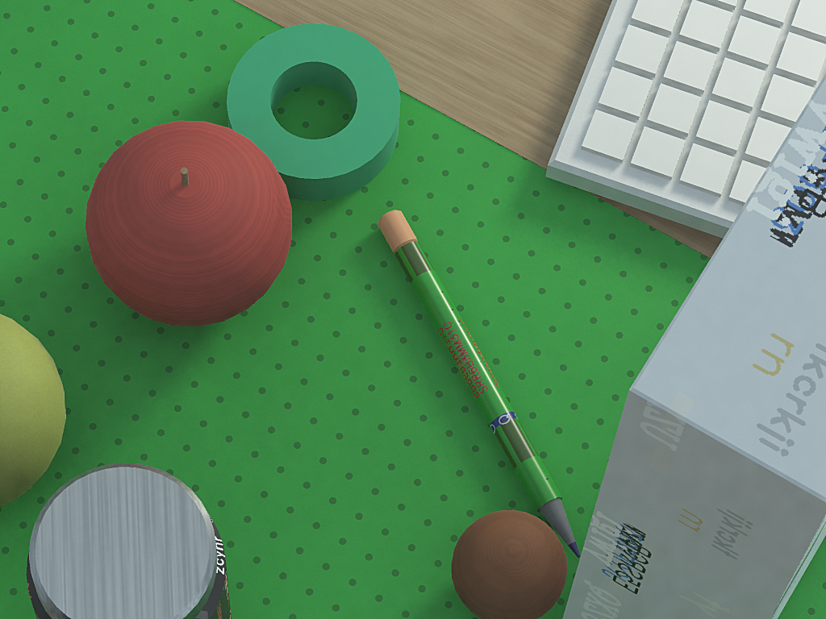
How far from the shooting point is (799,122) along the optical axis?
2.383ft

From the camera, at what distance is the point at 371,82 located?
1038 mm

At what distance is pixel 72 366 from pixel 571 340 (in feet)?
0.592

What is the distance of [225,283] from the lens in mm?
973

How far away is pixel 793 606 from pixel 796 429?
0.999ft

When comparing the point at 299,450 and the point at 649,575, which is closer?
the point at 649,575

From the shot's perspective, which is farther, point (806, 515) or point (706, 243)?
point (706, 243)

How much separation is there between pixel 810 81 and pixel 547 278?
0.124 metres

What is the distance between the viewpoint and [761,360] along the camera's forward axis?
0.701m

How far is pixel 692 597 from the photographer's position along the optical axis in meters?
0.800

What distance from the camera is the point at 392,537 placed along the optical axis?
991 mm

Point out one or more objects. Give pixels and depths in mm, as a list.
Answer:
- pen [477, 373]: 1005 mm

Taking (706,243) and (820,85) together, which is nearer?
(820,85)

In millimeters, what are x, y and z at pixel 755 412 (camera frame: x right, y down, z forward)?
(84, 25, 695)

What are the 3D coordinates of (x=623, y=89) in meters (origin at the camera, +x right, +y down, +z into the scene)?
(0.078, -0.081, 1.042)

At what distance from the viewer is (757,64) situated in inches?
41.37

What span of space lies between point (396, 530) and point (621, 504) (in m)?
0.234

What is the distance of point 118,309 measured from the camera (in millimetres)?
1021
